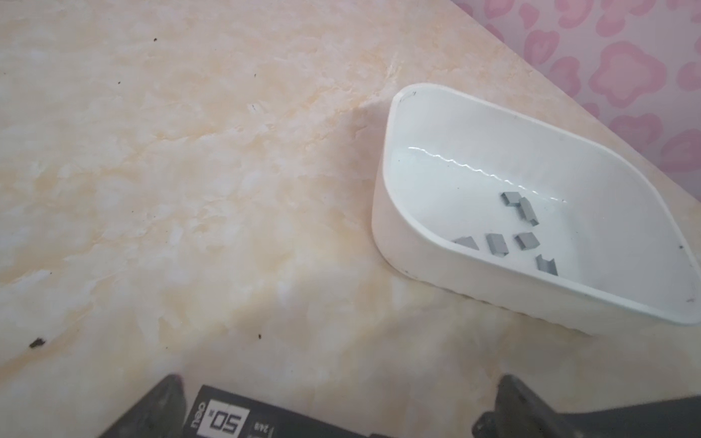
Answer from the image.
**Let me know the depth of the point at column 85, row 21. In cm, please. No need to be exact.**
approx. 32 cm

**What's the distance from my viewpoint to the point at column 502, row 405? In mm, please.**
approx. 96 mm

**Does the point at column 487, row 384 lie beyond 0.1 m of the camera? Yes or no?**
yes

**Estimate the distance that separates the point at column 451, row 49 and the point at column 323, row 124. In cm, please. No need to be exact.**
approx. 29 cm

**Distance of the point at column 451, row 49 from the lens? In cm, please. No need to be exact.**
approx. 50 cm

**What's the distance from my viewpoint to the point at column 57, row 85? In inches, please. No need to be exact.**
approx. 11 in

